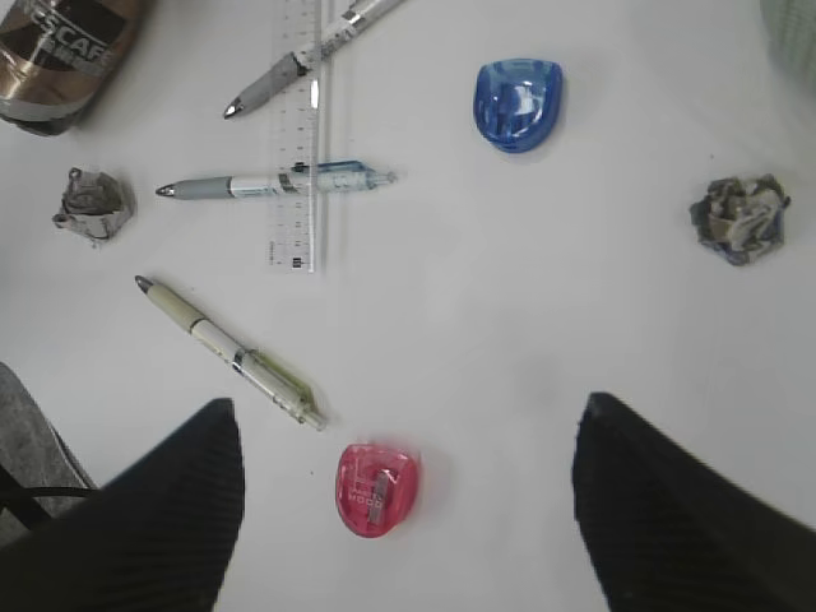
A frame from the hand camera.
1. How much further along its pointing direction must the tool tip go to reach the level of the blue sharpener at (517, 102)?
0.183 m
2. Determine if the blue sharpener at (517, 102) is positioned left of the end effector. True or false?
false
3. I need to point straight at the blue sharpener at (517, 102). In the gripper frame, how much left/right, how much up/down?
right: 0.053 m, then up: 0.031 m
